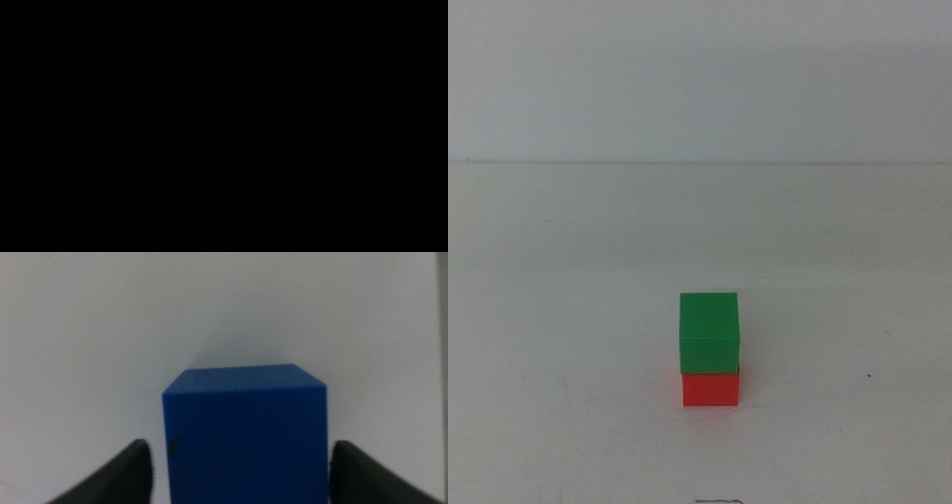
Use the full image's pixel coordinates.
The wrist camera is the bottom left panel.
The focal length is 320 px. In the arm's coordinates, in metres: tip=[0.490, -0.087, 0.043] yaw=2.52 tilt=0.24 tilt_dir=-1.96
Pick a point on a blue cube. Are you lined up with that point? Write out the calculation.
Blue cube: at (244, 434)
Where the gripper would land: (242, 461)
Error right in the image ≈ 0.001 m
Error up in the image ≈ 0.013 m
Image right, in the arm's axes = (cos(yaw), sin(yaw)) = (cos(2.52), sin(2.52)) = (-0.813, 0.582)
Image up, in the arm's axes = (-sin(yaw), cos(yaw)) = (-0.582, -0.813)
Move = error right × image right + error up × image up = 0.001 × (-0.813, 0.582) + 0.013 × (-0.582, -0.813) = (-0.008, -0.010) m
Goal = tip + move = (0.490, -0.087) + (-0.008, -0.010) = (0.482, -0.097) m
Distance to move = √((-0.008)² + (-0.010)²) = 0.013 m
Lined up (within 0.02 m)? 0.013 < 0.02, so yes
